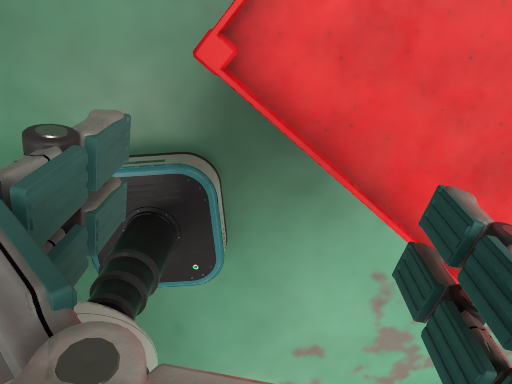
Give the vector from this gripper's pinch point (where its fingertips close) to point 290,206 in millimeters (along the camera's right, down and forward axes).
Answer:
(127, 52, 1251)

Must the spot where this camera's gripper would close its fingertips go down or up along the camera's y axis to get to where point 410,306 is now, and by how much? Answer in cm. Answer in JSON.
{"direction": "down", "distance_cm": 4.1}

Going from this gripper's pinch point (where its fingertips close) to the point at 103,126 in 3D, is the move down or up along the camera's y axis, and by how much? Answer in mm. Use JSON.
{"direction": "up", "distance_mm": 25}

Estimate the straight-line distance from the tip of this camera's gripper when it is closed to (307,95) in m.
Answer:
0.212

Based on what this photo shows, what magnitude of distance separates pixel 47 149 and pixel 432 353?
0.137 metres

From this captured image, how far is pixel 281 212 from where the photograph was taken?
1410 mm

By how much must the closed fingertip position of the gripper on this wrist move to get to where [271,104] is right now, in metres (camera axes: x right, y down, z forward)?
(0.007, -0.086, 0.189)

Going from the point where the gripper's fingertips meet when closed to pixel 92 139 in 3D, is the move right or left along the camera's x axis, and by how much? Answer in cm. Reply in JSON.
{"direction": "left", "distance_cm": 5.7}

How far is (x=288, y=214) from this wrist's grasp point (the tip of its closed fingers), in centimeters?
127.3

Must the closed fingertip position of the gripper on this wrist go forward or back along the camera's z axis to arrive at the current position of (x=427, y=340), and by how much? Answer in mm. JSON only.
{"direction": "back", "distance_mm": 22}

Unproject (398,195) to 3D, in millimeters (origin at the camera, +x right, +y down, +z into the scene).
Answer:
(149, 4, 375)

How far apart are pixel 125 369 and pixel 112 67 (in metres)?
1.309

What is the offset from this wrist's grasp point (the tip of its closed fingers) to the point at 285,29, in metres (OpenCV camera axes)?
(0.018, -0.145, 0.164)

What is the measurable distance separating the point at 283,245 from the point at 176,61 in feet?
2.624

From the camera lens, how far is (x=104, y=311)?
2.222 ft

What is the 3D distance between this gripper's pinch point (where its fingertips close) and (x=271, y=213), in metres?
1.266

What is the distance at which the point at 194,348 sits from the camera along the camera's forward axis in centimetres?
168.8

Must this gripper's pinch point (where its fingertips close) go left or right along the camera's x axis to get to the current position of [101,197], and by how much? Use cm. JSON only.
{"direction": "left", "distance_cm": 6.4}

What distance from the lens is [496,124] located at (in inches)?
13.64

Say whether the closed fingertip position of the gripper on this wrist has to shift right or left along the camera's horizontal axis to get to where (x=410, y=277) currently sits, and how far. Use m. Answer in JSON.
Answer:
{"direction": "right", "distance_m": 0.055}
